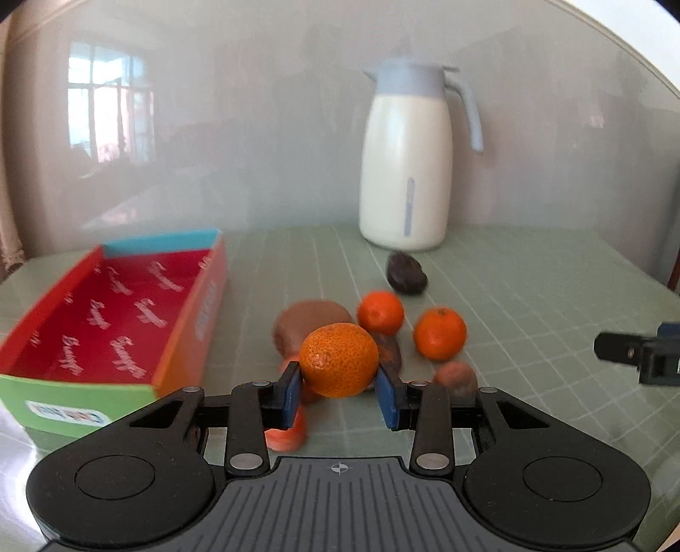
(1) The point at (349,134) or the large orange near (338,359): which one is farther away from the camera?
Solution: Farther: the point at (349,134)
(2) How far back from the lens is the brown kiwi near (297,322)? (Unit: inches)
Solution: Looks like 8.7 in.
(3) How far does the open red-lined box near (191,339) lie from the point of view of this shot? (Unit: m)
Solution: 0.197 m or so.
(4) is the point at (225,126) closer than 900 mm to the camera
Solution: yep
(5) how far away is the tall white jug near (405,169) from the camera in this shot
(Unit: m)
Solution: Estimated at 0.376 m.
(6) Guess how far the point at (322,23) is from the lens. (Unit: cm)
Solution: Approximately 36.7 cm.
